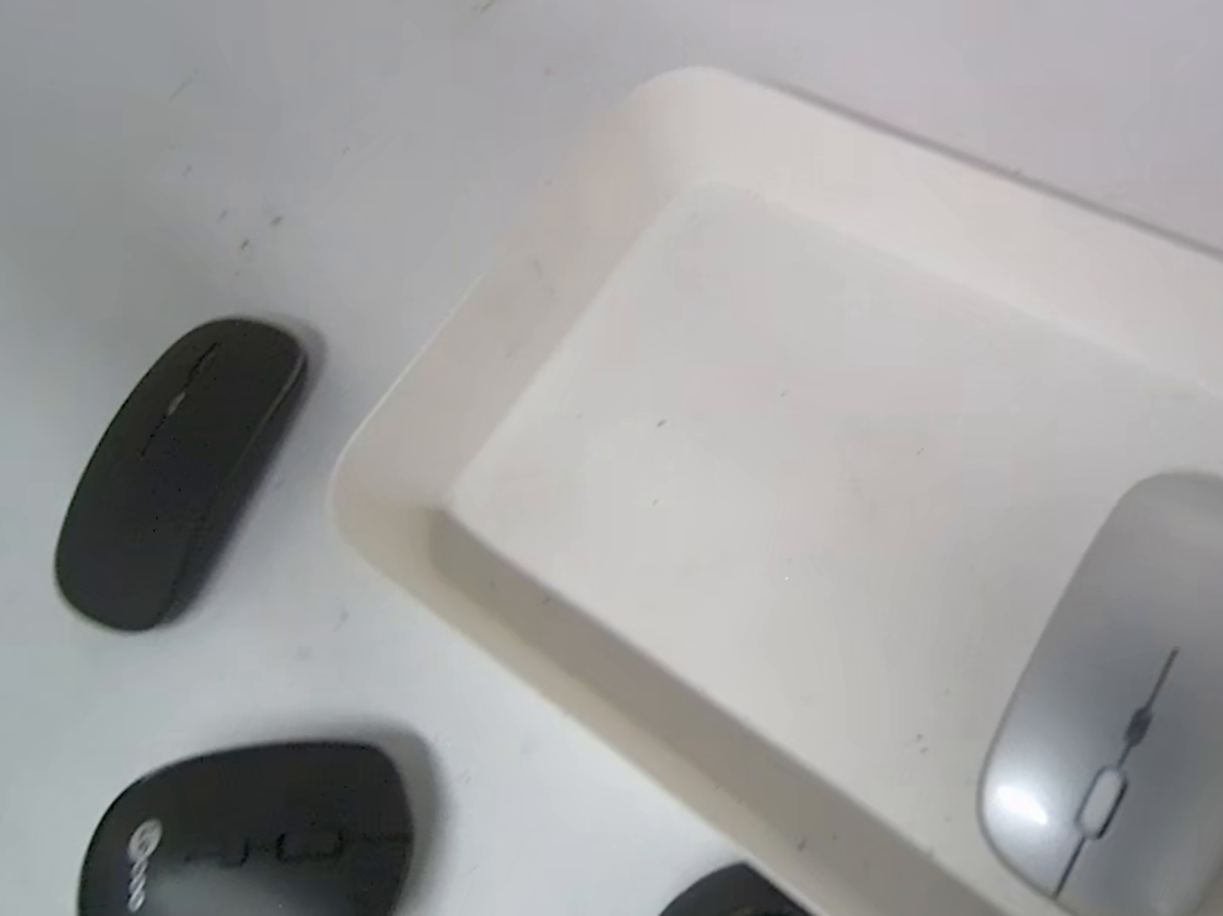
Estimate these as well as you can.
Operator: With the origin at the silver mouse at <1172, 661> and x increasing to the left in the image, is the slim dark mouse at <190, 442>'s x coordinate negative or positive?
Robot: Positive.
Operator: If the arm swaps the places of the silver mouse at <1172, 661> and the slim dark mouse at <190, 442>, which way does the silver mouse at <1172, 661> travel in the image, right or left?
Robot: Left.
